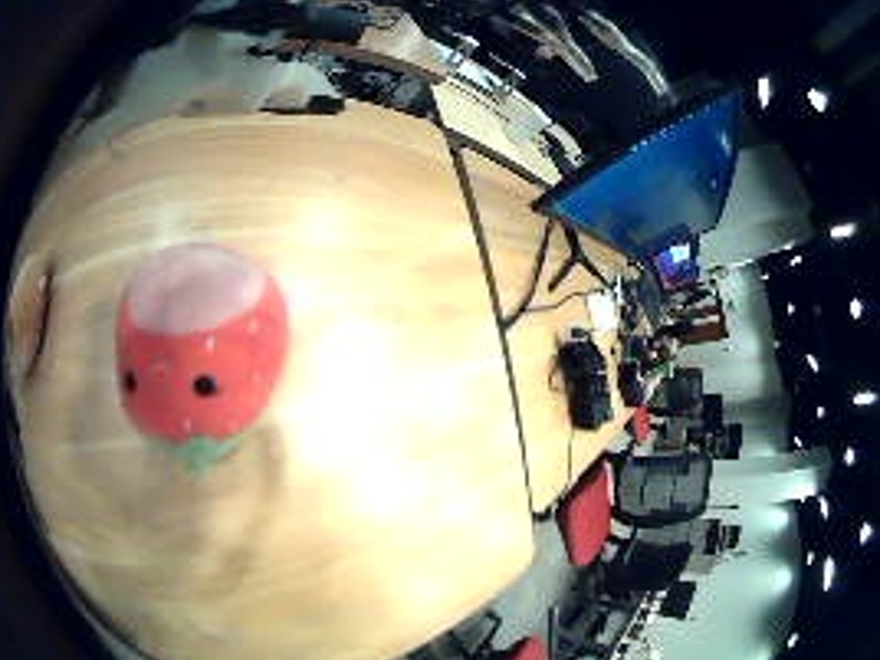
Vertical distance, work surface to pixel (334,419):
0 millimeters
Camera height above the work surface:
225 millimeters
